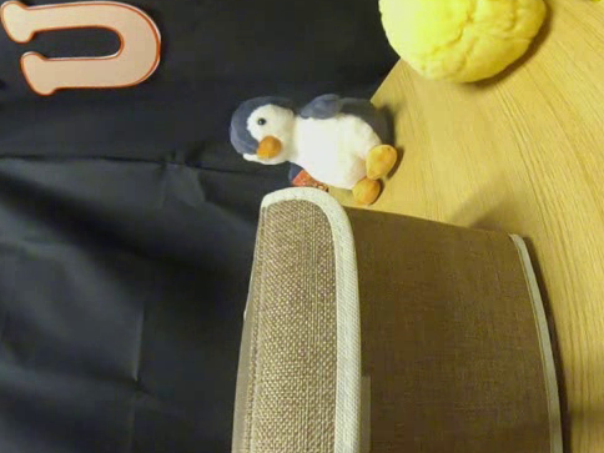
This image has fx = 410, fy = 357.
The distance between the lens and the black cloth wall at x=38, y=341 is 787 millimeters.
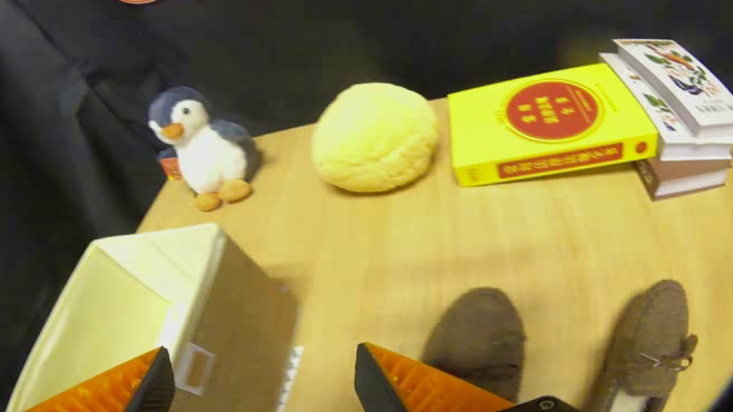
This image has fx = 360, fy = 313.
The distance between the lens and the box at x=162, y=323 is 374 millimeters.
